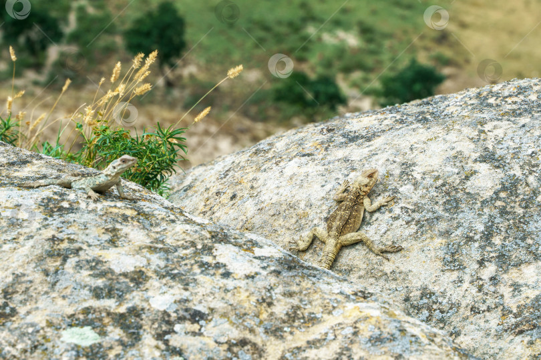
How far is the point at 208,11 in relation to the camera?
4250cm

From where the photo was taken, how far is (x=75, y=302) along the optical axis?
12.2 ft

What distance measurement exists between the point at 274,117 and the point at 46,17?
59.5 feet

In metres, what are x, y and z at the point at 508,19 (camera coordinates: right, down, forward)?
(20.92, -14.11, 43.69)

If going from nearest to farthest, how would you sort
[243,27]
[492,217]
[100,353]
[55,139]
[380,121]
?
1. [100,353]
2. [492,217]
3. [380,121]
4. [55,139]
5. [243,27]

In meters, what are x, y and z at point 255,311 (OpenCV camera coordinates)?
(-0.12, 1.02, 3.88)

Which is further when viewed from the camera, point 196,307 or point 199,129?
point 199,129

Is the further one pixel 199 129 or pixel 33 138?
pixel 199 129

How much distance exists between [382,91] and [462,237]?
30.1 meters

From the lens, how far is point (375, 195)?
6.52 m

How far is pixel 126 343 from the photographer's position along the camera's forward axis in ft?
11.4

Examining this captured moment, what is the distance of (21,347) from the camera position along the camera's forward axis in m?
3.34

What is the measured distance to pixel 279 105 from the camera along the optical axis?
123 feet

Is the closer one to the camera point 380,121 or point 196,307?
point 196,307

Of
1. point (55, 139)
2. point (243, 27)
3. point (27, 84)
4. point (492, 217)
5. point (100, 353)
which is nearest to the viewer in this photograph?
point (100, 353)

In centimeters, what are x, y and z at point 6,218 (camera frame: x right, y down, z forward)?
(-236, 34, 444)

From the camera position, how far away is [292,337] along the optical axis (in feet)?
12.2

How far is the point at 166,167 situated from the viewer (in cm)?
781

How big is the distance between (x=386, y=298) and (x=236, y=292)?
1296 mm

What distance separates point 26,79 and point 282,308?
36.8m

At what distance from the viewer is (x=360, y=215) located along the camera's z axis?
639cm

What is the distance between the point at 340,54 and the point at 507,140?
35257mm

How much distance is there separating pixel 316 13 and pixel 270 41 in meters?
5.91
